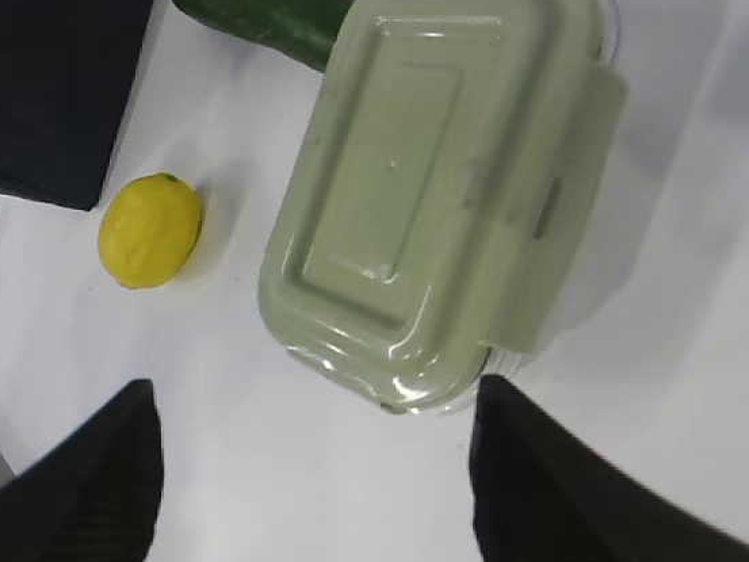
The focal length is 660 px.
> If someone looked at this image through the back of the sheet, on which side of the yellow lemon would they see the cucumber, left or right? Return JSON.
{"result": "left"}
> If a card slides sideways across the lens and the cucumber is still visible after the yellow lemon is hidden, which side did the card come from, left or right? Return JSON.
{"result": "left"}
> If a scanner read this picture from top to bottom, which of the cucumber or the yellow lemon would get scanned first? Return JSON.
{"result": "the cucumber"}
> If the picture loses rows of pixels from its top, does the cucumber outlast the yellow lemon? Return JSON.
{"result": "no"}
